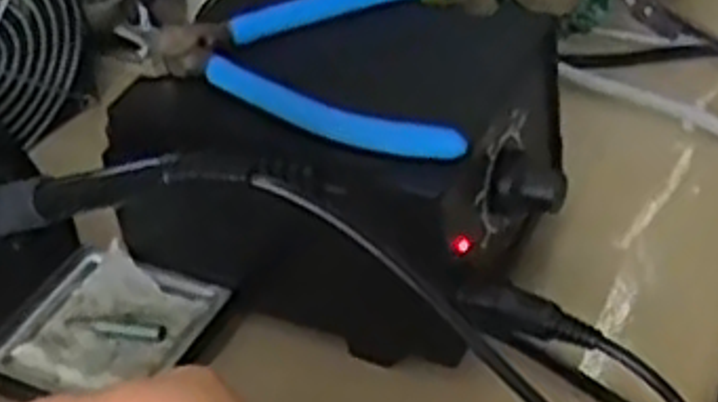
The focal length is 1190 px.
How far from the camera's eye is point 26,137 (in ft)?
1.775

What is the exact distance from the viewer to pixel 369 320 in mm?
441

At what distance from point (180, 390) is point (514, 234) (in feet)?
0.640

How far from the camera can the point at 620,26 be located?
0.560 meters

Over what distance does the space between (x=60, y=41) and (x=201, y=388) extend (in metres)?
0.287

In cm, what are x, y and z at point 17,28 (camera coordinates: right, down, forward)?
(-15.0, -7.6, 51.7)

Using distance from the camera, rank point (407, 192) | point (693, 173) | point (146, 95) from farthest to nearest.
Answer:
point (693, 173)
point (146, 95)
point (407, 192)

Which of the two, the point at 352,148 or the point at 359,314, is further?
the point at 359,314

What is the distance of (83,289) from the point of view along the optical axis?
17.92 inches

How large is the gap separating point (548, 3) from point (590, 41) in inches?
1.08

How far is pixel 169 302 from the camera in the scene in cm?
44.6

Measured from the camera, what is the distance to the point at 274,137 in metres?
0.407

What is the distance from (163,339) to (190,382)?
144mm

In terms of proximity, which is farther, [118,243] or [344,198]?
[118,243]

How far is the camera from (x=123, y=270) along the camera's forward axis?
46.0cm

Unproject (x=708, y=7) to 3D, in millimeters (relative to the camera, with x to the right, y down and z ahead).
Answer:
(195, -108, 671)

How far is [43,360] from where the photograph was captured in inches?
16.83

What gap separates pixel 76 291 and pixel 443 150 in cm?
16.4

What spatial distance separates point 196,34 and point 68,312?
0.115 m

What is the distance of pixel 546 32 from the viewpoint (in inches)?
17.54

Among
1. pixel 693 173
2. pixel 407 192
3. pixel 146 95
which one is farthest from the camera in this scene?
pixel 693 173

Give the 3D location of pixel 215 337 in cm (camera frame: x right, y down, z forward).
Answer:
(-5.4, 5.1, 44.6)
